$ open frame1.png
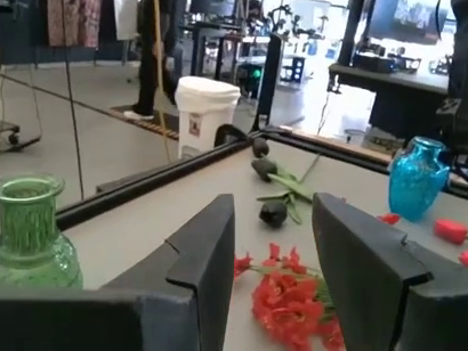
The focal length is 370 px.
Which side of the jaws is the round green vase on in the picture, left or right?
Left
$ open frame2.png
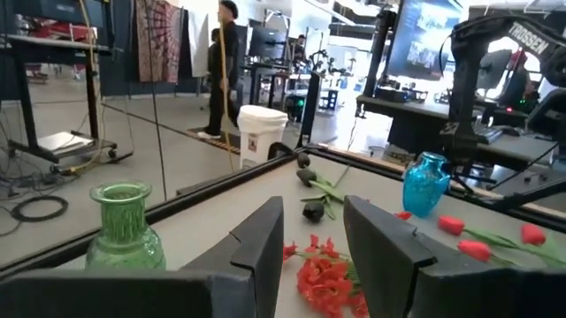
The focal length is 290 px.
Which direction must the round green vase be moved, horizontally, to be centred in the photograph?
Right
